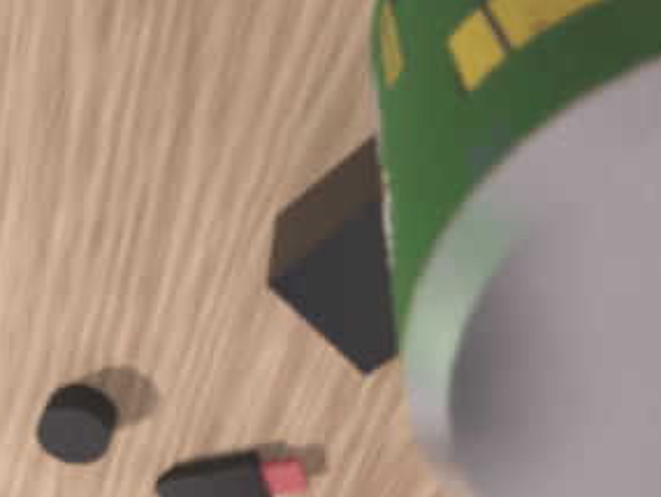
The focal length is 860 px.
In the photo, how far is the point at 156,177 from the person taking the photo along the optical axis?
0.206m

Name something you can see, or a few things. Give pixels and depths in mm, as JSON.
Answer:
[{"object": "cap", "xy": [77, 423], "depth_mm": 228}, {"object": "cube", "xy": [339, 261], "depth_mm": 179}, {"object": "plug", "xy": [228, 486], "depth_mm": 244}]

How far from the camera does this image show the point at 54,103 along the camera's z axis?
197 mm

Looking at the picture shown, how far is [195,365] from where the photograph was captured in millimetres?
232

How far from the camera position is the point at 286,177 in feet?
0.675
